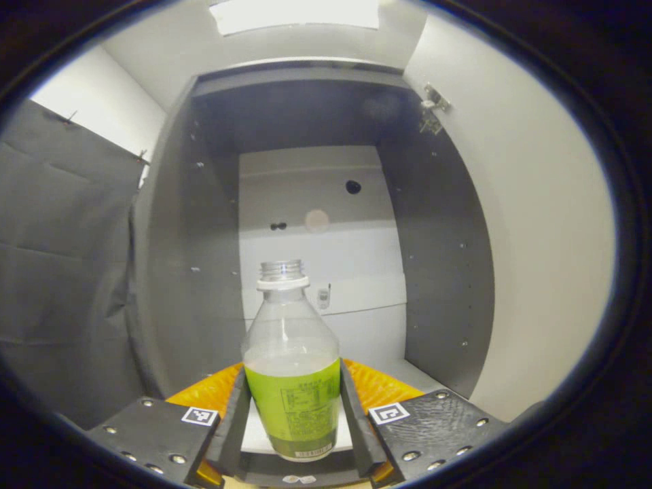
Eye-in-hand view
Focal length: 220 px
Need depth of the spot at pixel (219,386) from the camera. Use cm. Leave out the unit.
8.8
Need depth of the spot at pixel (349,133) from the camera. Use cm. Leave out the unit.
45.7
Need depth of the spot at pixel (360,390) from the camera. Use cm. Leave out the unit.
9.2
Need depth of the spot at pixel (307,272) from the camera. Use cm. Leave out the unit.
46.4
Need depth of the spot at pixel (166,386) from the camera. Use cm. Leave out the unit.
12.2
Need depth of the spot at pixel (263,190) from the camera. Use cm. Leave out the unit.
48.6
